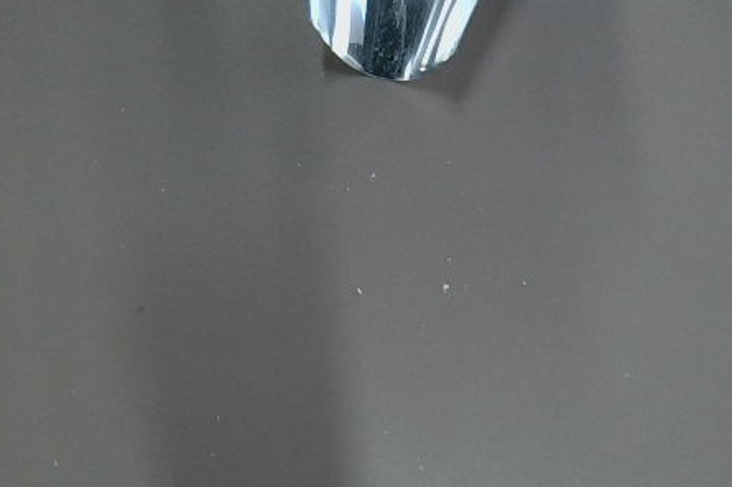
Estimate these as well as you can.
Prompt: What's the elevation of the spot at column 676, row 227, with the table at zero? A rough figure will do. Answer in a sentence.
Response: It's 0 cm up.

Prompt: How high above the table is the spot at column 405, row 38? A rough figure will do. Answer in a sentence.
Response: It's 2 cm up.

